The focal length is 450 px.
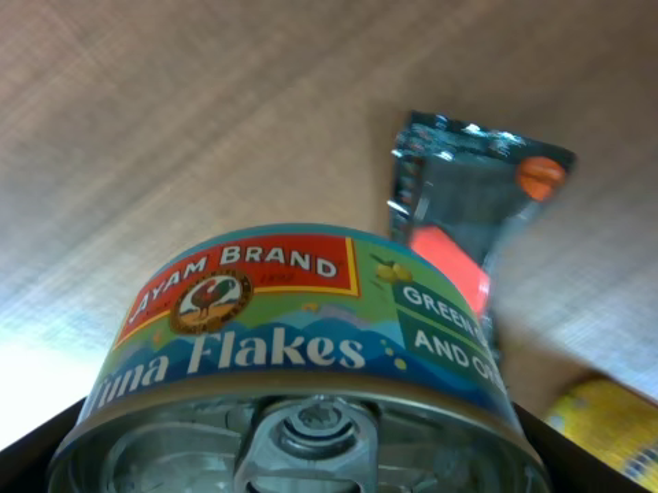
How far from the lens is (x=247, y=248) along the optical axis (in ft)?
0.249

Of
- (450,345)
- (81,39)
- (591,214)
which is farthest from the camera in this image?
(591,214)

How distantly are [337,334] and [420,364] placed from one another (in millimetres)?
12

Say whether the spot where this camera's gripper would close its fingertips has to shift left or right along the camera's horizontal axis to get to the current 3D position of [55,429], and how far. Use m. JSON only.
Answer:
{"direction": "left", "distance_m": 0.037}

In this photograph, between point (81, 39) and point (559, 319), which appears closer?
point (81, 39)

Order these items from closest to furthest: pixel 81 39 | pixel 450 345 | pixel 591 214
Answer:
pixel 450 345 → pixel 81 39 → pixel 591 214

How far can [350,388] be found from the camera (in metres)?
0.056

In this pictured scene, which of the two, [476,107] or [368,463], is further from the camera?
[476,107]

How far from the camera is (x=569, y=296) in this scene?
0.227 meters

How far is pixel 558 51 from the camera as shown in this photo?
21.5 cm

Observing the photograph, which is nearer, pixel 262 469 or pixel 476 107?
pixel 262 469

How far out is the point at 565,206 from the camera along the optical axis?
22.3cm

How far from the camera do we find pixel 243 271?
7.1 centimetres

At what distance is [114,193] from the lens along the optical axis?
210 millimetres

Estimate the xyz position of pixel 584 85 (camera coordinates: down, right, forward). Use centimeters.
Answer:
(-7.6, 12.0, 21.7)

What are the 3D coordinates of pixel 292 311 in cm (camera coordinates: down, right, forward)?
(0.9, -0.5, 6.4)

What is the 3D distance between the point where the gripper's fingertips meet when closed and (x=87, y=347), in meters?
0.169

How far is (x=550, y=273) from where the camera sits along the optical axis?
0.739 feet

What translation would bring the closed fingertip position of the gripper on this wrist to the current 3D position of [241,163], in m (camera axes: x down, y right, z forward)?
(-0.075, -0.035, 0.118)

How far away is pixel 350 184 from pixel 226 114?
0.068m

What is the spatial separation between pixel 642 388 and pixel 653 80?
0.151m

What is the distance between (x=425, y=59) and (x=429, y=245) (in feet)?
0.289

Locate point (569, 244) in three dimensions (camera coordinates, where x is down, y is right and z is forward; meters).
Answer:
(-0.001, 0.117, 0.224)

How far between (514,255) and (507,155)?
1.91 inches

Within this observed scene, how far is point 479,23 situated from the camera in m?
0.212

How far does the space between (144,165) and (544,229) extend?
0.647ft

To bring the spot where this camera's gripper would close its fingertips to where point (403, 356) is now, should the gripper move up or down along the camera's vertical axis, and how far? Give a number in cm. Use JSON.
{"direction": "up", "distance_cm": 1.9}
